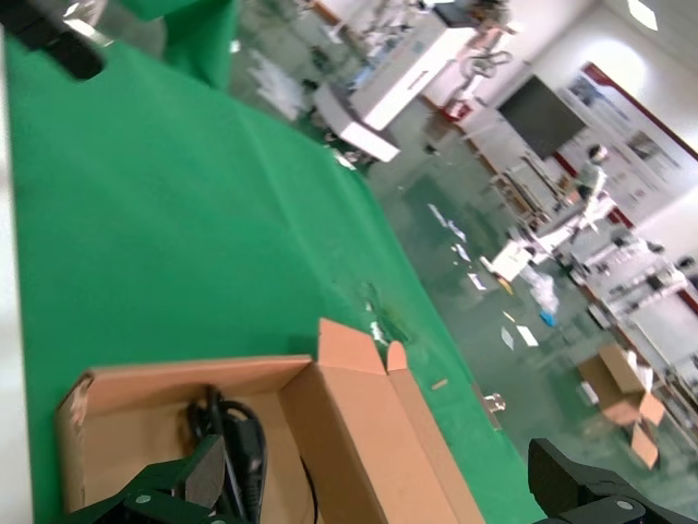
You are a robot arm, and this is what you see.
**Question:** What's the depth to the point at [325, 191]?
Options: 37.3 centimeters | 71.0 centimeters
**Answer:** 71.0 centimeters

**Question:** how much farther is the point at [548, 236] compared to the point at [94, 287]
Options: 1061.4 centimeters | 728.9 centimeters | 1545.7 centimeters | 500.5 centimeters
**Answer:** 500.5 centimeters

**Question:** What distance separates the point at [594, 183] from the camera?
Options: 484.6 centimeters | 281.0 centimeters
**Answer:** 484.6 centimeters

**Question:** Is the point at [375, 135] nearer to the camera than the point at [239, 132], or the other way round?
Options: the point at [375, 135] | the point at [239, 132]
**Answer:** the point at [239, 132]

